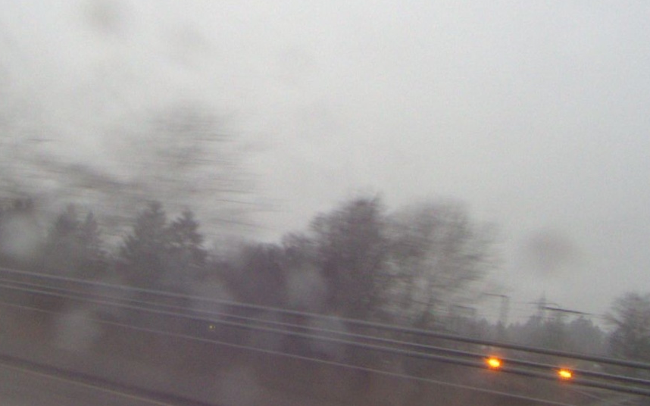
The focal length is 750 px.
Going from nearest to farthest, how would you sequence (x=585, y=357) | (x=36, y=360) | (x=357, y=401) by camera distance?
1. (x=357, y=401)
2. (x=585, y=357)
3. (x=36, y=360)

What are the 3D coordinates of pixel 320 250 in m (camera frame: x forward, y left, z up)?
(61.39, 0.50, -3.71)

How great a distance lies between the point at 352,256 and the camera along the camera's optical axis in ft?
175

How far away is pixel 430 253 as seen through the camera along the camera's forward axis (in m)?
49.4

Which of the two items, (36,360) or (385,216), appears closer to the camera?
(36,360)

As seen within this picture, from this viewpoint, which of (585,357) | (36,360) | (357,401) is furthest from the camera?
(36,360)

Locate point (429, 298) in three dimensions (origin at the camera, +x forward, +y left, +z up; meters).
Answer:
(50.48, -6.84, -6.11)

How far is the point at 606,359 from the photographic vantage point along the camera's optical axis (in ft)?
26.1

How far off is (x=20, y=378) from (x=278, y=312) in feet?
11.4

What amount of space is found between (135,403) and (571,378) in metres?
5.06

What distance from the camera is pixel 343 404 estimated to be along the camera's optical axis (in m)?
8.69

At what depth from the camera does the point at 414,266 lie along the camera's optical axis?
162 ft

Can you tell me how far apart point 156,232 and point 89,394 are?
35.5ft

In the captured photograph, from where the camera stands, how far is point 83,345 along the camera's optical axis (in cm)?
1042

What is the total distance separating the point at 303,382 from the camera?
9003 millimetres

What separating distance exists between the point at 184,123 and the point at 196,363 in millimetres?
10568

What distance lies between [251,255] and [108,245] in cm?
373

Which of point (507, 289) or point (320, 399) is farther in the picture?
point (507, 289)

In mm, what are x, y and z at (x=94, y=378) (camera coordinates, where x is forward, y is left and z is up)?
(9941, 3203, -2334)

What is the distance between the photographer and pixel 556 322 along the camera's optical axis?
5042 centimetres

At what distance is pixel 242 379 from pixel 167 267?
356 inches

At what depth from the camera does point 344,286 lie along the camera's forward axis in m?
51.8

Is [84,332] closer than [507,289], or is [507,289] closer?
[84,332]
